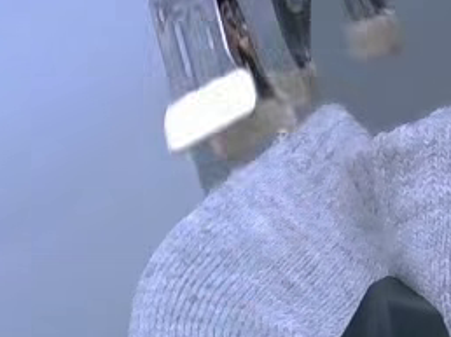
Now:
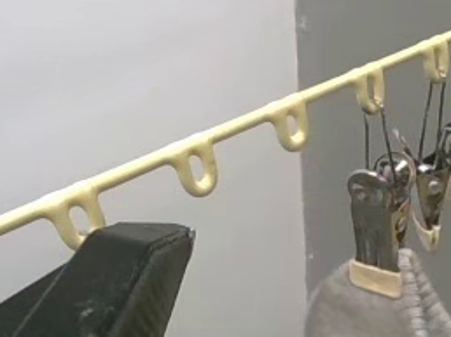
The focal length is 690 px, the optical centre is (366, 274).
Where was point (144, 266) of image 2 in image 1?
on the gripper
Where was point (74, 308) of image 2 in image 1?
on the gripper
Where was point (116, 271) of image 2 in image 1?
on the gripper
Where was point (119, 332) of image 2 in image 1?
on the gripper
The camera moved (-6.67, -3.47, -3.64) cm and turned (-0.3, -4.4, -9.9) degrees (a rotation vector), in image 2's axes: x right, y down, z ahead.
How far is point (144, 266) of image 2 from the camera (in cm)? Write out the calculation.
In image 1: it moves with the camera, so can't triangulate
Depth ≈ 7.9 cm
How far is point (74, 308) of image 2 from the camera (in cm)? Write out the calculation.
In image 1: it moves with the camera, so can't triangulate
Depth ≈ 7.2 cm
